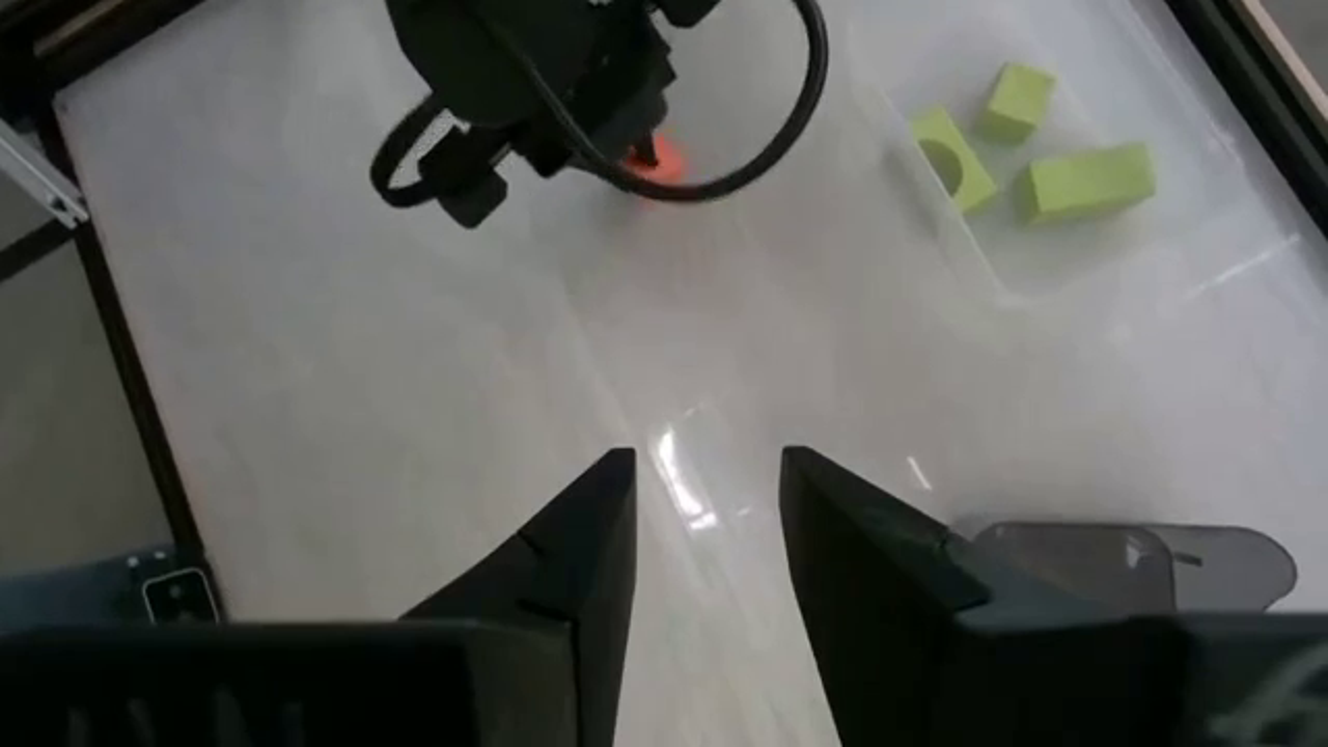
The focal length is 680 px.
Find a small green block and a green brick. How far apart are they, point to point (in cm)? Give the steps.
Small green block: pixel (970, 185), depth ≈ 38.0 cm
Green brick: pixel (1086, 185), depth ≈ 36.6 cm
Offset in the image plane ≈ 5.8 cm
Depth offset = 38.0 − 36.6 = 1.4 cm
Straight-line distance = √(offset in the image plane² + depth offset²) = √(5.8² + 1.4²) = 6.0 cm
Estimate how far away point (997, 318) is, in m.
0.40
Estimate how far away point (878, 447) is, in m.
0.41
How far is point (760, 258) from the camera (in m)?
0.43
